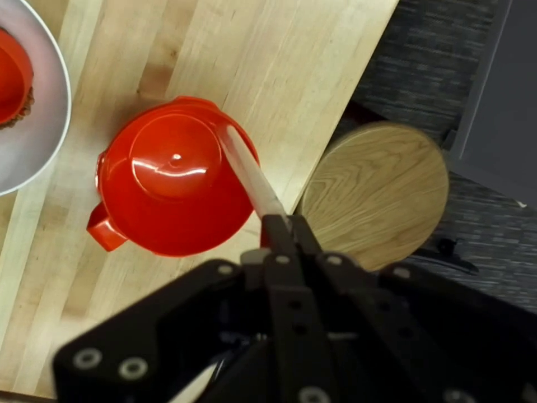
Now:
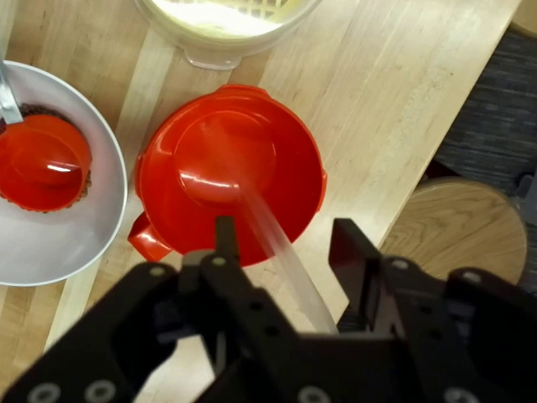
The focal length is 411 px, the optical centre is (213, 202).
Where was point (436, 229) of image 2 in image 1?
[370, 171]
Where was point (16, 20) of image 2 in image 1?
out of view
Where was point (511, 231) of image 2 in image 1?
[435, 171]
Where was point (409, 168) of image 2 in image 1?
[339, 89]
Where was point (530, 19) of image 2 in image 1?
out of view
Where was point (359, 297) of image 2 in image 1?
on the gripper
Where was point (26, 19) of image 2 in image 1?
out of view
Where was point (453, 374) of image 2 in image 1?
on the gripper
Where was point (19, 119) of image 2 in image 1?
out of view
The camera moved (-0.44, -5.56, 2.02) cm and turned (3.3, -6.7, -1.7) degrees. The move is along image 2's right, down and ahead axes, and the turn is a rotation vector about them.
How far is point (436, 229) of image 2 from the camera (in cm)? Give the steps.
Match in image 1: (370, 171)
Lens distortion: small
With the camera's turn undone = (370, 171) rotated by (-3.3, 6.7, 1.7) degrees = (428, 199)
Shift in y = 199 − 229 = -30 px
Pixels from centre = 199 − 202 = -3 px
Depth = (focal length × move down − pixels from centre × move ahead) / shift = (411 × (-5.56) − (-3) × 2.02) / (-30) = (-2285.16 − (-6.06)) / (-30) = -2279.1 / (-30) = 76.0 cm
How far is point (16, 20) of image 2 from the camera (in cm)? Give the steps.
Match in image 1: out of view, so can't triangulate
Depth by eye ≈ 34.2 cm
